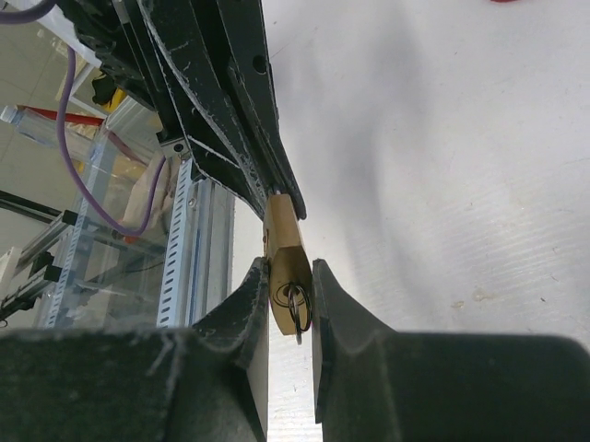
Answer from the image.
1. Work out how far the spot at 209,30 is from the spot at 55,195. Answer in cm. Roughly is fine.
Straight line: 265 cm.
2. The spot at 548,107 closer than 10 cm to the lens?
no
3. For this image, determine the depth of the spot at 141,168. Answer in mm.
844 mm or so.
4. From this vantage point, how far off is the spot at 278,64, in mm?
The camera is 434 mm from the spot at 278,64.
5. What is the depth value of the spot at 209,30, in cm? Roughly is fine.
The camera is 17 cm from the spot at 209,30.
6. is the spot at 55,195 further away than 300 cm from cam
no
